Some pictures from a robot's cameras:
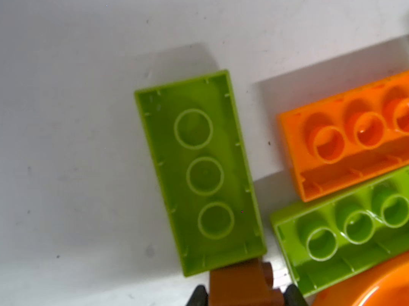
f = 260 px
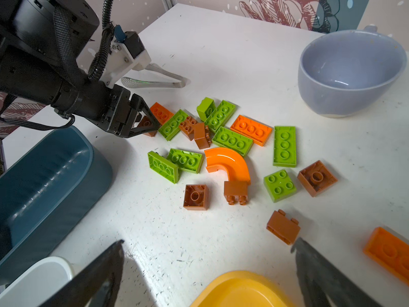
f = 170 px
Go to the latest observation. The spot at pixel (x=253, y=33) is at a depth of 43.2 cm.
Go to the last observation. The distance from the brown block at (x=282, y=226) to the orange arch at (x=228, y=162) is 11.4 cm.
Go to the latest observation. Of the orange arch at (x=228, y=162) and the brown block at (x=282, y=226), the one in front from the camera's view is the brown block.
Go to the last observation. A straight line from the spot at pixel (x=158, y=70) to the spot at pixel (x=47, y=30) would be 30.4 cm long.
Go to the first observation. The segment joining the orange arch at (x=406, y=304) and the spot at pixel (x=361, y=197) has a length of 4.9 cm.
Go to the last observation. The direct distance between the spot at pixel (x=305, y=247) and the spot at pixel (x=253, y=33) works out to 48.6 cm.
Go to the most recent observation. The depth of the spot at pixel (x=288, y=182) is 22.5 cm.
